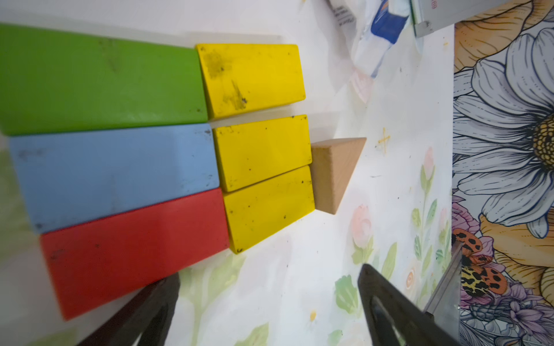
[request] Between the point at (327,296) and the tan triangle @ (332,174), which is further from where the shot was taken?
(A) the point at (327,296) (B) the tan triangle @ (332,174)
[reply] A
[request] Depth-wise, the point at (54,110) or the point at (391,129): which comes first?
(A) the point at (391,129) (B) the point at (54,110)
[reply] B
[request] So how far away from us is the point at (93,112) in this picture?
(A) 0.068 m (B) 0.124 m (C) 0.037 m (D) 0.020 m
[reply] A
[request] how far away is the point at (194,251) from the camera in this shot
(A) 0.165 m (B) 0.089 m (C) 0.306 m
[reply] B
